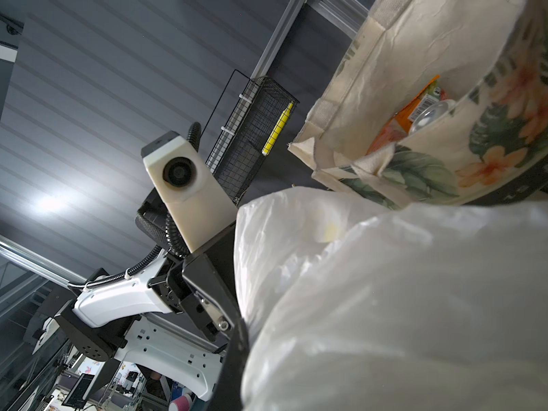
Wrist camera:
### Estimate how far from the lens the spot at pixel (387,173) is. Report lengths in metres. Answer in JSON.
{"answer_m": 0.189}

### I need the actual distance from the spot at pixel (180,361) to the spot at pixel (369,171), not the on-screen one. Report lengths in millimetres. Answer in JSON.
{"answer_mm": 452}

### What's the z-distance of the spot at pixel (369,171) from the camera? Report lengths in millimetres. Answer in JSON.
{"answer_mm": 191}

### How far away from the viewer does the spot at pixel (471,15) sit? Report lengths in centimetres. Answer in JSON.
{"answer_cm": 29.5}

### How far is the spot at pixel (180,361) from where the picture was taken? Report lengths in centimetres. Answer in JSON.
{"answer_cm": 42.1}

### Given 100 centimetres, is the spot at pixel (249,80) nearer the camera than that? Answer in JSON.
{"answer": true}

